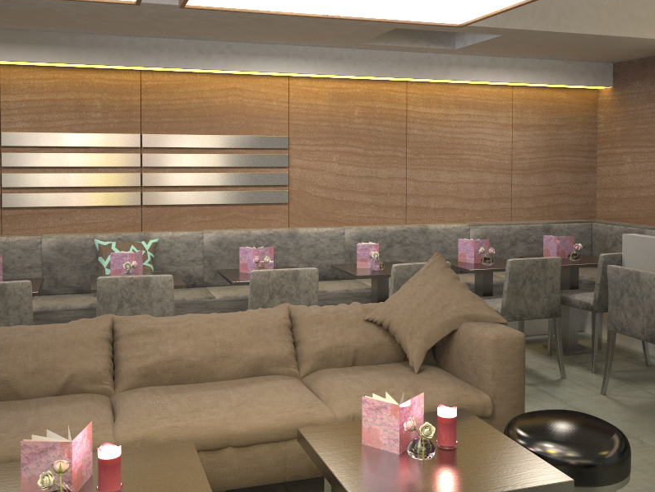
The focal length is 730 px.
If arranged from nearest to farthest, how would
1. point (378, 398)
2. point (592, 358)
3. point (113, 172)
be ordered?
1. point (378, 398)
2. point (592, 358)
3. point (113, 172)

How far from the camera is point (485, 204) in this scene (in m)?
5.99

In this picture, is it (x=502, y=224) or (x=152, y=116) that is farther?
(x=502, y=224)

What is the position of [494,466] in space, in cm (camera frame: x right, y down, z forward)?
(51, 67, 228)

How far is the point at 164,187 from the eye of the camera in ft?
16.9

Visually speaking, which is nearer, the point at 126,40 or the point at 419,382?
the point at 419,382

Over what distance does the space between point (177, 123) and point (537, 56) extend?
112 inches

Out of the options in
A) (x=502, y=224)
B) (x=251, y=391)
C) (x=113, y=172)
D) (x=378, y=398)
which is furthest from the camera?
(x=502, y=224)

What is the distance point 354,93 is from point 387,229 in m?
1.08

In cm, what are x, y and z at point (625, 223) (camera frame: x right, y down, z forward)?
(240, -18, 582)

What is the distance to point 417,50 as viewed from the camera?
17.6ft

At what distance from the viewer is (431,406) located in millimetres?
2987

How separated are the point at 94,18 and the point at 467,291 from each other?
2.66 m

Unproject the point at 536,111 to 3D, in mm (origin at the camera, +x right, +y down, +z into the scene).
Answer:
(1762, -1133, 6050)

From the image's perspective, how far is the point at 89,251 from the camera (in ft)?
16.0

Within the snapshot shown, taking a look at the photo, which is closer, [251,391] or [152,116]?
[251,391]

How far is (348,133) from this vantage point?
5.55m

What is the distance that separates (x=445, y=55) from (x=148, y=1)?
2.57m

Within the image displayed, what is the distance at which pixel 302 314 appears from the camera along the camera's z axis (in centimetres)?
340

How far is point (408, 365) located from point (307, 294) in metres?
0.83

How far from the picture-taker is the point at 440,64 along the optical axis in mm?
5524

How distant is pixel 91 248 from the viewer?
16.0ft

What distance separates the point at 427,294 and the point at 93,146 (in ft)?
9.09
